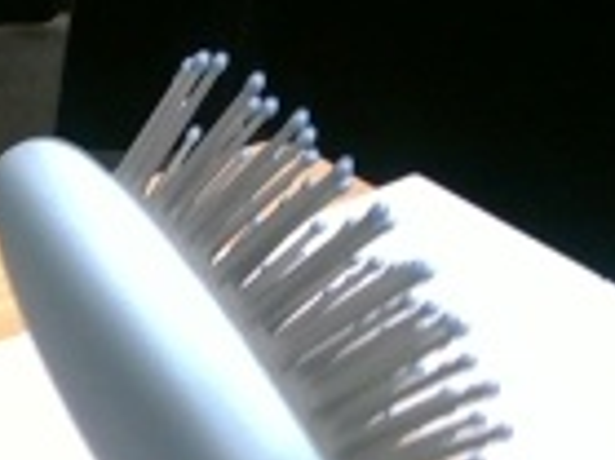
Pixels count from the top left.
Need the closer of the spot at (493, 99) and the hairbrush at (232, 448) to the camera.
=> The hairbrush at (232, 448).
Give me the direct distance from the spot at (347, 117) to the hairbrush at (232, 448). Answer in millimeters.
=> 1457 mm.
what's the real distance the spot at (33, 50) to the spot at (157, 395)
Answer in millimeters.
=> 2349 mm.
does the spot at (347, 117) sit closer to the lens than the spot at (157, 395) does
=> No.
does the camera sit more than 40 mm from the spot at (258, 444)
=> Yes.
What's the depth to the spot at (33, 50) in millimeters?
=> 2300 mm.
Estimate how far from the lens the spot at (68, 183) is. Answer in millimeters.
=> 101 mm.
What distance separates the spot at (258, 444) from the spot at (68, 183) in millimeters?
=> 34 mm.
